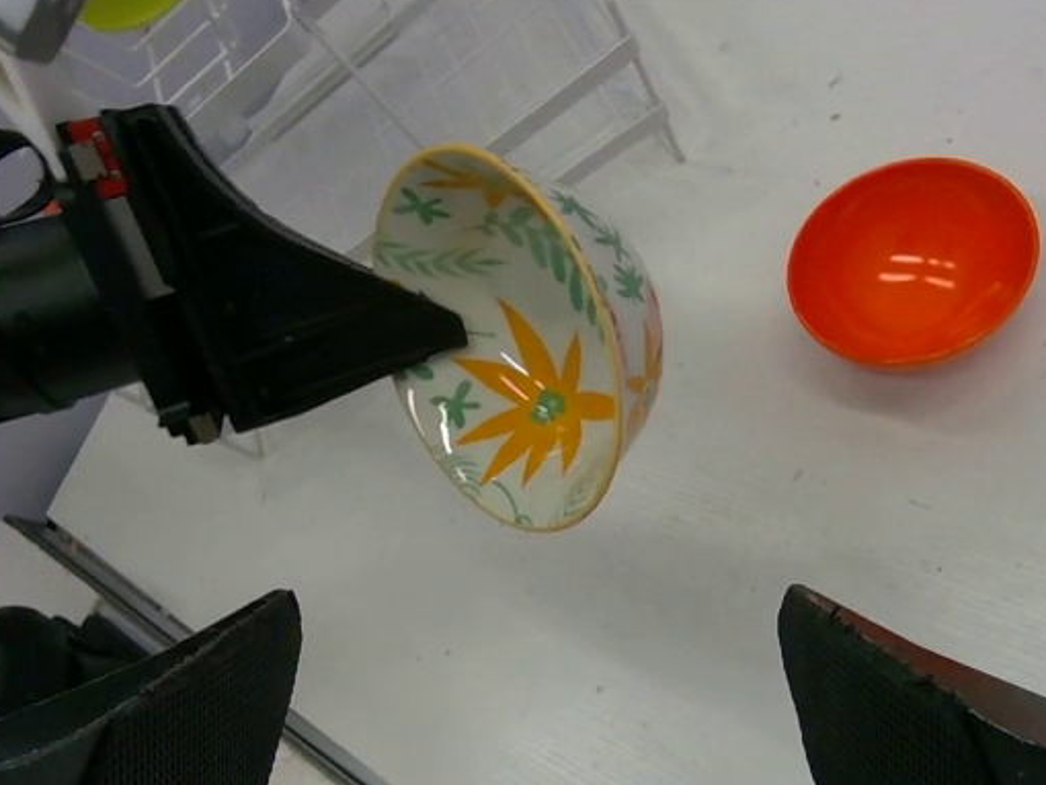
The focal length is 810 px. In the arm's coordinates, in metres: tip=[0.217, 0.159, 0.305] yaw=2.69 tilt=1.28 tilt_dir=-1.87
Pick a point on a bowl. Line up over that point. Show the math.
Bowl: pixel (911, 263)
Going straight down, the gripper lands at: (824, 716)
Offset right in the image ≈ 0.074 m
Offset up in the image ≈ 0.218 m
Image right, in the arm's axes = (cos(yaw), sin(yaw)) = (cos(2.69), sin(2.69)) = (-0.900, 0.436)
Image up, in the arm's axes = (-sin(yaw), cos(yaw)) = (-0.436, -0.900)
Move = offset right * image right + offset up * image up = 0.074 * (-0.900, 0.436) + 0.218 * (-0.436, -0.900) = (-0.162, -0.164) m
Goal = tip + move = (0.217, 0.159) + (-0.162, -0.164) = (0.055, -0.005) m
Length of the move = sqrt((-0.162)^2 + (-0.164)^2) = 0.231 m
Lined up before the move (within 0.02 m)? 0.231 >= 0.02, so no
